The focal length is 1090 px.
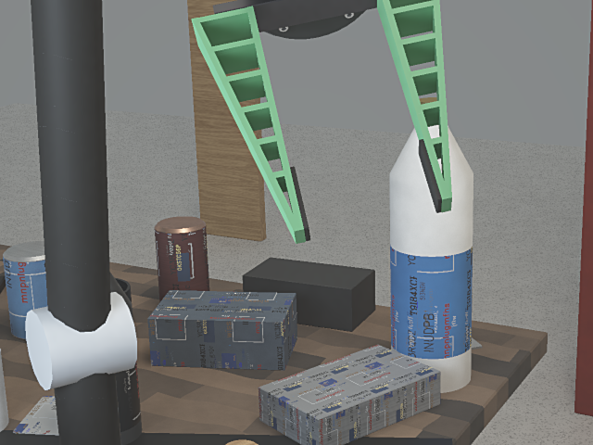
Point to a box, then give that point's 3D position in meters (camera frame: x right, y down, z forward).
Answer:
(318, 290), at (0.027, 0.084, 1.351)

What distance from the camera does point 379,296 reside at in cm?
343.8

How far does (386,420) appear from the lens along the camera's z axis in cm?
109.6

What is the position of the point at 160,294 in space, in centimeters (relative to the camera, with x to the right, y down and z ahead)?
(-17.6, 9.3, 141.1)

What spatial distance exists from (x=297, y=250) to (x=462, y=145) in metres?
1.841

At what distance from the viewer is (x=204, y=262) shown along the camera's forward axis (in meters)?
1.400

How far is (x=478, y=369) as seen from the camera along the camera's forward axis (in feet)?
4.030

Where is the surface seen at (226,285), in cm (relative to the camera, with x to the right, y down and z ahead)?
(-9.8, 8.8, 152.8)

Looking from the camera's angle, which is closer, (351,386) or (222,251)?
(351,386)

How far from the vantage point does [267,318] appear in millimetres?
1236

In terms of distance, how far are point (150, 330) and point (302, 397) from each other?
24.9cm

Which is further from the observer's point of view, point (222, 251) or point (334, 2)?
point (222, 251)

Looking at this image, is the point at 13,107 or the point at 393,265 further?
the point at 13,107

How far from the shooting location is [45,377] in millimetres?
859

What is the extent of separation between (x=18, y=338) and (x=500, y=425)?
150.9 cm

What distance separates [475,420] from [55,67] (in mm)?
591

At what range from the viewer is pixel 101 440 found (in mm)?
883

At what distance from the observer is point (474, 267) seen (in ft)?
12.051
